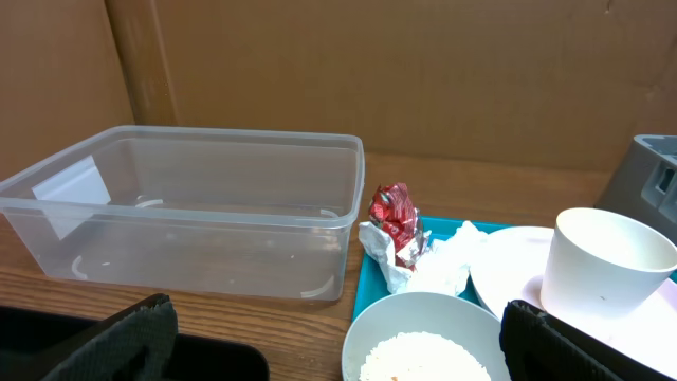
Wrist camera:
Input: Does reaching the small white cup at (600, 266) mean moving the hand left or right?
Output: right
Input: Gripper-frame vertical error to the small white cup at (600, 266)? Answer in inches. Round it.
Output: down: 3 inches
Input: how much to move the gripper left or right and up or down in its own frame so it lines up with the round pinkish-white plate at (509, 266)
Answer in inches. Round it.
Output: right: 7 inches; down: 6 inches
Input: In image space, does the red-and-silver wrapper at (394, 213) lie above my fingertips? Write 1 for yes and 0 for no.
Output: 1
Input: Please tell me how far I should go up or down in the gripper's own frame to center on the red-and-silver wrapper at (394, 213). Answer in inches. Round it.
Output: down: 4 inches
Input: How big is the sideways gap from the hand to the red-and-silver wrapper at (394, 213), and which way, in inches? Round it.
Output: right: 2 inches
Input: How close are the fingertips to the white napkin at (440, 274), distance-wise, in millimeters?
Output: 237 millimeters
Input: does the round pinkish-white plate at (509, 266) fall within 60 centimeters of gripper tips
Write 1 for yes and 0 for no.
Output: 1
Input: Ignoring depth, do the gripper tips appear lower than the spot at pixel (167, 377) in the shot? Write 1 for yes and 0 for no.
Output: 0
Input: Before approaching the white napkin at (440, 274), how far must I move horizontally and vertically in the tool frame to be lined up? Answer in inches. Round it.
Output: right: 4 inches; down: 5 inches
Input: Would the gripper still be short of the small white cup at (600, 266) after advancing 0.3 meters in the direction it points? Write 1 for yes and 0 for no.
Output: 0
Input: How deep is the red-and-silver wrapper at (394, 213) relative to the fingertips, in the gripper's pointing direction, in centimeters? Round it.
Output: 24 centimeters
